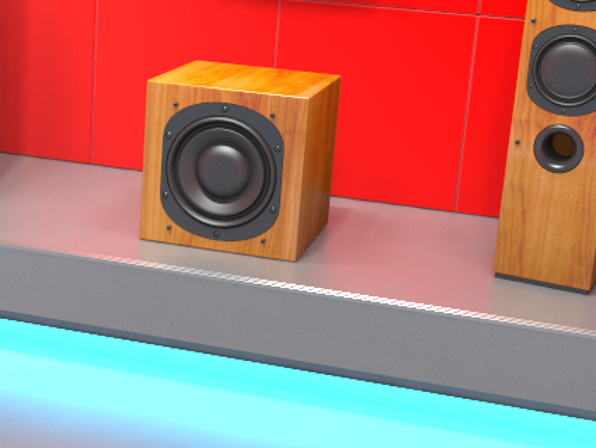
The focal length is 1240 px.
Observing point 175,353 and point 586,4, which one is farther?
point 175,353

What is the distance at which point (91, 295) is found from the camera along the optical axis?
2627 millimetres

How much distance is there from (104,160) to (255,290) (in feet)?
3.34

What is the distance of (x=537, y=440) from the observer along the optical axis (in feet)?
8.30

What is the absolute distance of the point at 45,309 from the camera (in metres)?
2.66

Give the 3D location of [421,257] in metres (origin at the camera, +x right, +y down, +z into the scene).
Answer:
(0.27, 0.08, 2.81)

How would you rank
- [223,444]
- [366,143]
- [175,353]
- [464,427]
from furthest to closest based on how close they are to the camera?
1. [366,143]
2. [175,353]
3. [464,427]
4. [223,444]

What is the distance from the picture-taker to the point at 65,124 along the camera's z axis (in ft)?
11.2

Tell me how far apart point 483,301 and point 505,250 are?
0.18 metres

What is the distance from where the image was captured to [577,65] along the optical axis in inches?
100

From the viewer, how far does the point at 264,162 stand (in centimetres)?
266

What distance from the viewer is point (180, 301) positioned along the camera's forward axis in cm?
258

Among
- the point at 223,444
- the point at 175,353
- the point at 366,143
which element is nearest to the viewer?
the point at 223,444

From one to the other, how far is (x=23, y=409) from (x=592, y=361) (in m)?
1.11

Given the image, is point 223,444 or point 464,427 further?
point 464,427

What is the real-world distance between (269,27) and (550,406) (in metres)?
1.20

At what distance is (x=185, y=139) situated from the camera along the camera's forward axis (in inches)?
106

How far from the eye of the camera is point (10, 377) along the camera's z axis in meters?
2.59

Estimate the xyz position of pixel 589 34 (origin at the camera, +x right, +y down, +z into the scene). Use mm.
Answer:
(575, -375, 2525)

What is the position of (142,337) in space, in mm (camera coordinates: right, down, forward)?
(-359, 262, 2849)

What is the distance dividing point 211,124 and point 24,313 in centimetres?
67

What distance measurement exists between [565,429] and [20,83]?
174 centimetres

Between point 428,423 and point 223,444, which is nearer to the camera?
point 223,444
